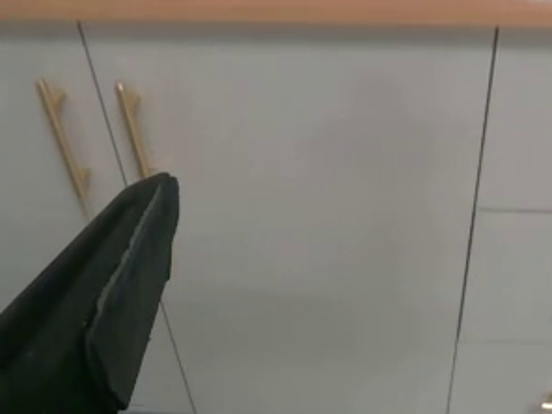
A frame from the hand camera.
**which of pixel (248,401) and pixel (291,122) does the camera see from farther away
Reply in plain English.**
Of pixel (248,401) and pixel (291,122), the more remote from the camera is pixel (248,401).

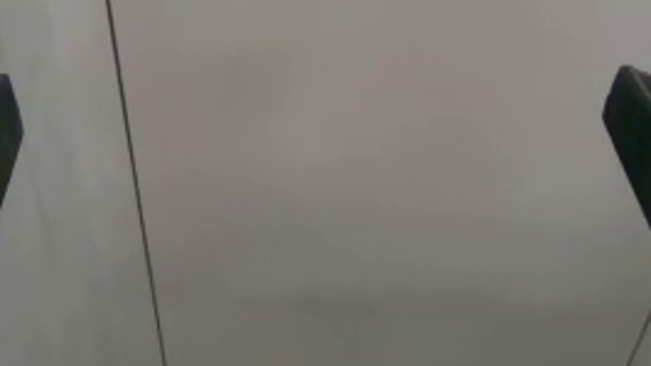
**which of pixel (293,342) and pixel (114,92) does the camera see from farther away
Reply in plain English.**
Of pixel (293,342) and pixel (114,92), the more remote from the camera is pixel (293,342).

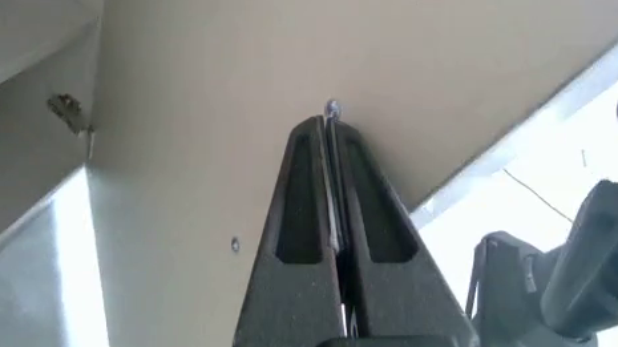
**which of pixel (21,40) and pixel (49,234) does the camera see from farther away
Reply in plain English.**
Of pixel (21,40) and pixel (49,234), the more remote from the camera is pixel (49,234).

